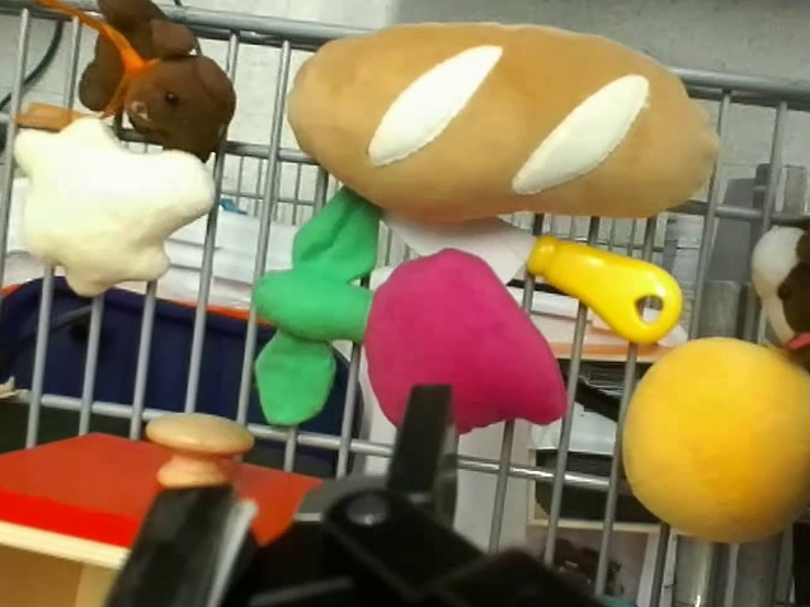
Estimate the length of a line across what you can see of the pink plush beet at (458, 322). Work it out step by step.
Physical size ~ 6.1 cm
Edge pixels: (449, 249), (472, 429)
Size in pixels = sqrt((472 - 449)**2 + (429 - 249)**2) = 181 px
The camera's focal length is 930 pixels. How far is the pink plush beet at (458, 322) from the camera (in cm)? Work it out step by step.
Distance = focal length * physical size / size in pixels = 930 * 6.1 / 181 = 31.3 cm
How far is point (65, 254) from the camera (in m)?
0.32
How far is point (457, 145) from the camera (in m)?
0.28
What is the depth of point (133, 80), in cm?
31.5
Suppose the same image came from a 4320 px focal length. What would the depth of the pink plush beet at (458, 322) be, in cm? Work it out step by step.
Distance = focal length * physical size / size in pixels = 4320 * 6.1 / 181 = 145.6 cm
